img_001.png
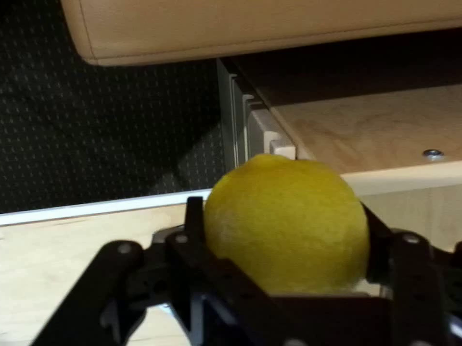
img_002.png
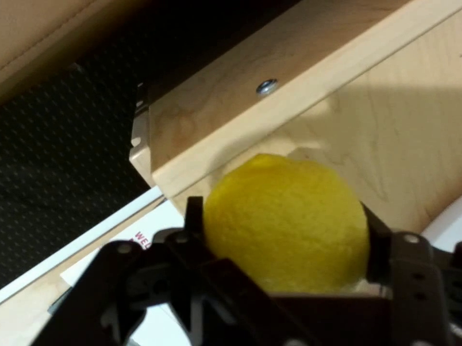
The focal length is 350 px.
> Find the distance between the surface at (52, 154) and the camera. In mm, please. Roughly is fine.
911 mm
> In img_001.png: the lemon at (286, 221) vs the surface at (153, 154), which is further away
The surface at (153, 154)
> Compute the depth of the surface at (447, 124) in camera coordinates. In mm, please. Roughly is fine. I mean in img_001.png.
317 mm
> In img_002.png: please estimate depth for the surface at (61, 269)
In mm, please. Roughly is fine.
240 mm
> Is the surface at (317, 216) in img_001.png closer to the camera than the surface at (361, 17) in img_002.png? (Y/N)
Y
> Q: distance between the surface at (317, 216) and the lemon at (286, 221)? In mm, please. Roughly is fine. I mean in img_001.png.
12 mm
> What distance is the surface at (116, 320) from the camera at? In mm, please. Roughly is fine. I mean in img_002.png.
93 mm
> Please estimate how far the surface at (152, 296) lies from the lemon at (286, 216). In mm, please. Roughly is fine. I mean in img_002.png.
55 mm
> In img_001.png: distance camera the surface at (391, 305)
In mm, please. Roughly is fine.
85 mm
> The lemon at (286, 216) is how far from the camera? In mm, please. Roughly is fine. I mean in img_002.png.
130 mm
